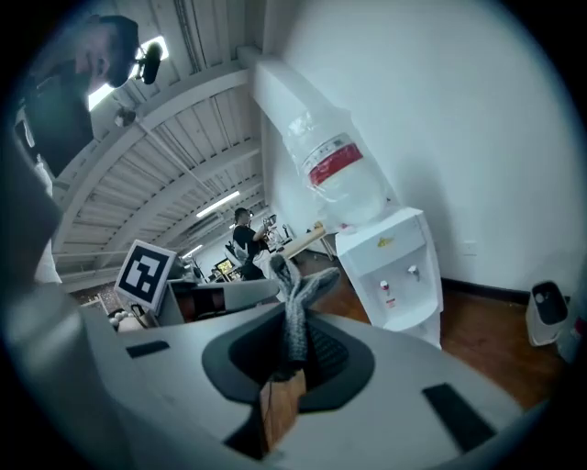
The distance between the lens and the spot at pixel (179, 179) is 2.01 m.
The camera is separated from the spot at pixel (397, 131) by 0.54 m.
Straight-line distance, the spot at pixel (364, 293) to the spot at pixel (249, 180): 3.77 m.
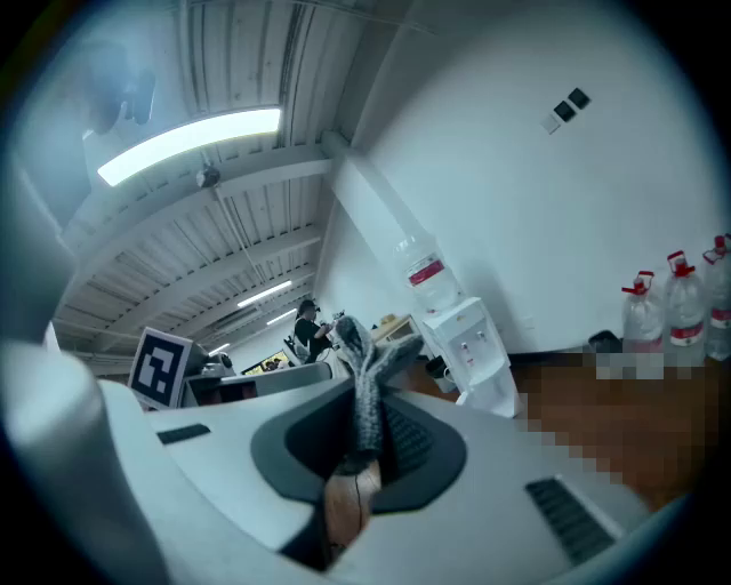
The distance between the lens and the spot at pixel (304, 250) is 3.39 m.
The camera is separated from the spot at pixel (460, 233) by 1.12 m.
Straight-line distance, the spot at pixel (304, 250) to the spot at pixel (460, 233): 3.02 m.
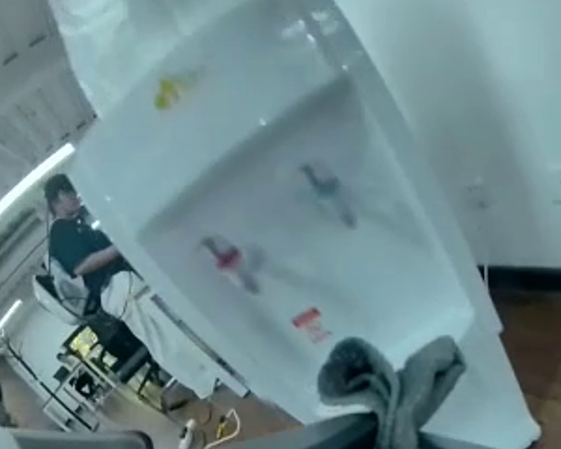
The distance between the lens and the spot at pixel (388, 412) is 0.08 m.
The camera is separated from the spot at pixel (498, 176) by 0.58 m.
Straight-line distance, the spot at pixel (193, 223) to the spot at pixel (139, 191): 0.05 m.
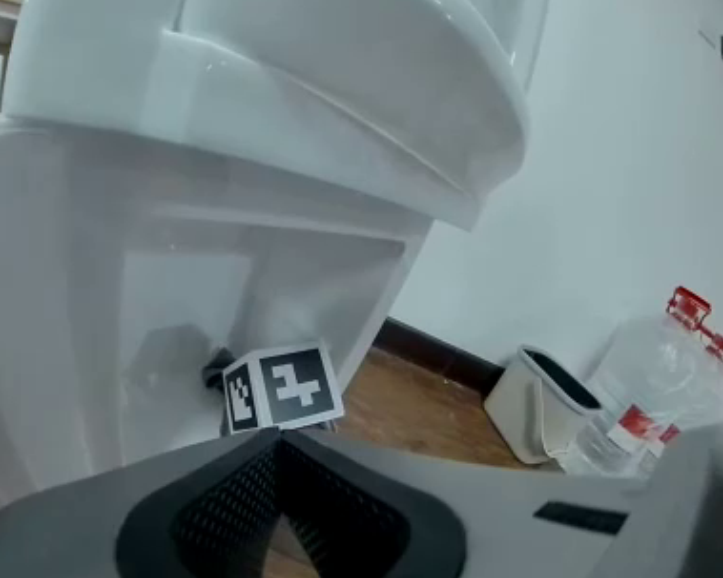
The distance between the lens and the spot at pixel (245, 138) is 0.06 m.
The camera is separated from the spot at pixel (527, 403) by 0.67 m.
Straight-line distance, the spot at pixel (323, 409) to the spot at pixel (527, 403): 0.67 m.
